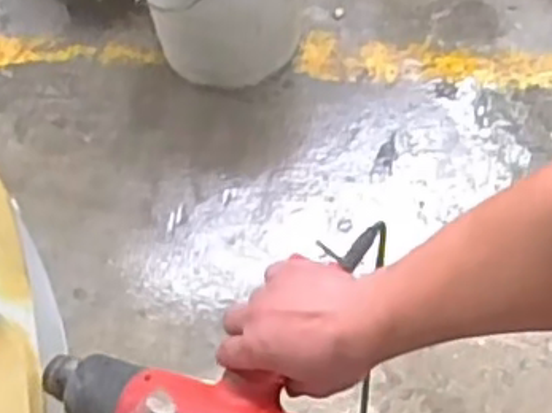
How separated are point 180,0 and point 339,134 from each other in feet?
1.304

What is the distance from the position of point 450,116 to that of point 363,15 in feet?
1.014

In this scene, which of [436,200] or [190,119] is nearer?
[436,200]

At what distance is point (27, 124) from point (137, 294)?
0.460 meters

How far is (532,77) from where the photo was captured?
1691mm

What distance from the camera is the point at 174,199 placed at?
1595 millimetres

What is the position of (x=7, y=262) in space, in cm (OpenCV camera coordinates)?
(-24.5, 5.1, 80.9)

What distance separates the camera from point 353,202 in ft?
5.110

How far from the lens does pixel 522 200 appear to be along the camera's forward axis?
43.7 cm

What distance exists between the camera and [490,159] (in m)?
1.613

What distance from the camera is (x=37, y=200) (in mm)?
1664

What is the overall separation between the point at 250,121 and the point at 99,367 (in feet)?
3.363

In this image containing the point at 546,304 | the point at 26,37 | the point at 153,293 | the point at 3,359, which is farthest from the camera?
the point at 26,37

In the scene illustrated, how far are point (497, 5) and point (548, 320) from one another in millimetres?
1439

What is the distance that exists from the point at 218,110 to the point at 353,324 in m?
1.194

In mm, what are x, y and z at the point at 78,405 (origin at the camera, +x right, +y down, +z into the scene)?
(-161, 162, 729)

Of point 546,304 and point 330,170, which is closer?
point 546,304

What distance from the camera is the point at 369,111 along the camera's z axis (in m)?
1.687

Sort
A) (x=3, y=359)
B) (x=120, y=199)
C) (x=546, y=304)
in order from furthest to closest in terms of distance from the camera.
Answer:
(x=120, y=199) > (x=3, y=359) > (x=546, y=304)

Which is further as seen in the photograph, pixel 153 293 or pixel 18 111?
pixel 18 111

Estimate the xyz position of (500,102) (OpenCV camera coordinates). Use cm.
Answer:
(42.4, -19.8, 167.5)

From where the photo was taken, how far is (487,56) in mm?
1740

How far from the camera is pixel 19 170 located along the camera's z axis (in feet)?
5.517
